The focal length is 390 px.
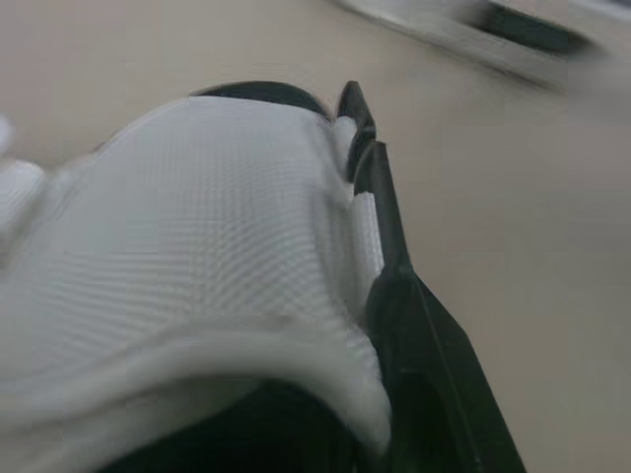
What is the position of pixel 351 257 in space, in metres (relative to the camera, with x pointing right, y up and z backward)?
(0.006, -0.004, -0.069)

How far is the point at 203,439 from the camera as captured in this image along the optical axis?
0.064 meters

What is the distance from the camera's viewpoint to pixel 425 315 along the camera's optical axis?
61 millimetres

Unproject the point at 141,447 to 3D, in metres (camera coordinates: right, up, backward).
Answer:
(-0.029, -0.036, -0.063)

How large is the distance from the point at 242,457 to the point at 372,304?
3.3 cm

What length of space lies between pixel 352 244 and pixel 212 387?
35 mm

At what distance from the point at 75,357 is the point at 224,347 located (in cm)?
2.7

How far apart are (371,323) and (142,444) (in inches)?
1.69

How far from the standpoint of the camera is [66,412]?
0.063 metres

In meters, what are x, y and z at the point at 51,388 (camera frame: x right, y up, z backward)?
(-0.045, -0.026, -0.064)

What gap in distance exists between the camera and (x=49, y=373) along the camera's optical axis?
6.6 cm

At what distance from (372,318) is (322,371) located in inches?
0.46

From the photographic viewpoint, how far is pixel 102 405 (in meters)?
0.064

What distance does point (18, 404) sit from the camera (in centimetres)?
6.4

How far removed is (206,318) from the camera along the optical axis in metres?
0.069

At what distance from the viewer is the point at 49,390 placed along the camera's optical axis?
2.53 inches

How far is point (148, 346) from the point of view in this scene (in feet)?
0.220
